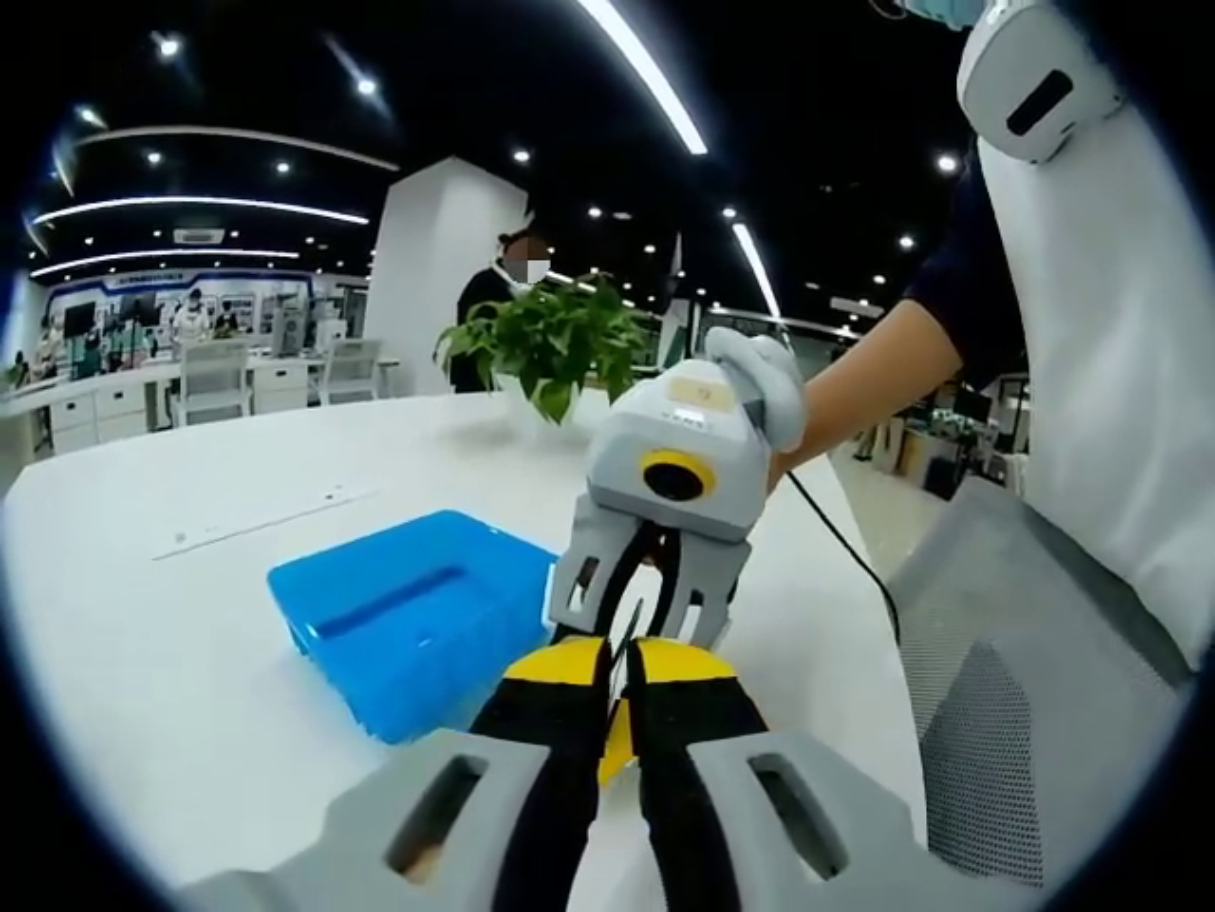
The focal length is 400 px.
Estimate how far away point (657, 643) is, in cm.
10.6
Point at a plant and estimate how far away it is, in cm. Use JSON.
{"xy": [551, 337], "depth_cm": 62.1}
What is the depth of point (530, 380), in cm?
65.5
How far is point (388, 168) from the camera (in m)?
2.63
